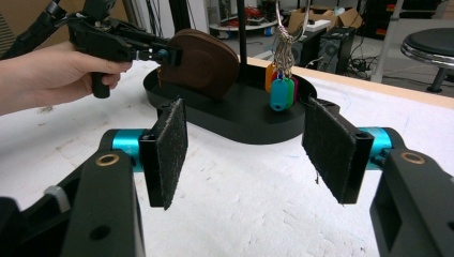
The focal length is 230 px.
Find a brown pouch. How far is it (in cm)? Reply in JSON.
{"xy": [206, 73], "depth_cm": 32.9}
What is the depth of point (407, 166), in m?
0.066
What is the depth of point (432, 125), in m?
0.282
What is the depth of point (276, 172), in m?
0.246
